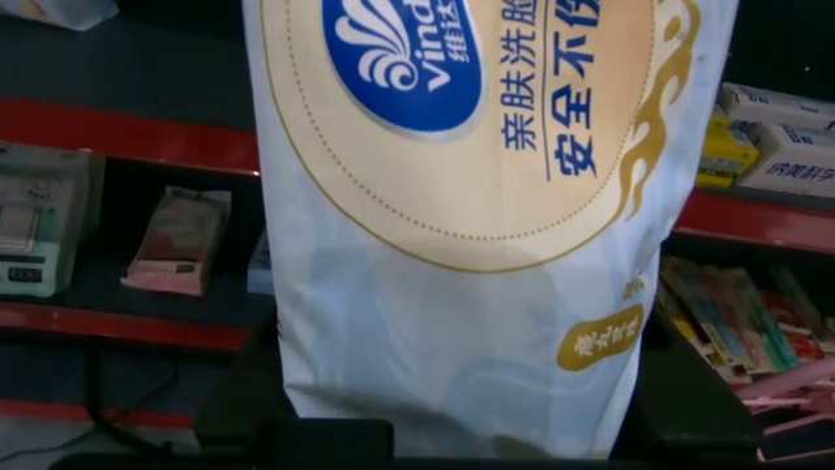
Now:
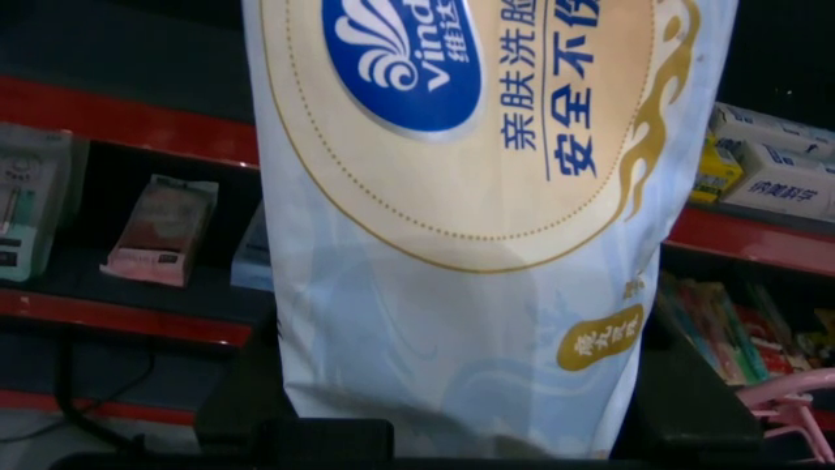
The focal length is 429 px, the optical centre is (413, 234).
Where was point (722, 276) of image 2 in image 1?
[745, 261]
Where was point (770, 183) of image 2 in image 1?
[788, 164]
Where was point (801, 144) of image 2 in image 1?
[821, 121]
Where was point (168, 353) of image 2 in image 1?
[191, 361]
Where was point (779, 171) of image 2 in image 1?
[798, 151]
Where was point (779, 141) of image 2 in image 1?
[797, 120]
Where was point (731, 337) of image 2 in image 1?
[756, 324]
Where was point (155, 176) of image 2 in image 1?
[170, 188]
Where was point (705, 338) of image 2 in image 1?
[728, 326]
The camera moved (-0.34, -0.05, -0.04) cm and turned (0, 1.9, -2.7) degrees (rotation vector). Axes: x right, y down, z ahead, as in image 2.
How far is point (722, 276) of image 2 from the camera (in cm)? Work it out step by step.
Match in image 1: (745, 261)
Lens distortion: small
Without the rotation = (745, 261) rotated by (0, -1.9, 2.7) degrees = (721, 275)
Disparity in x = 721 - 722 = -1 px, too small to triangulate
Estimated depth ≈ 89.5 cm
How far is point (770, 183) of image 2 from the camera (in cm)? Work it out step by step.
Match in image 1: (788, 164)
Lens distortion: small
Without the rotation = (788, 164) rotated by (0, -1.9, 2.7) degrees = (766, 183)
Disparity in x = 766 - 770 = -4 px, too small to triangulate
Estimated depth ≈ 38.6 cm
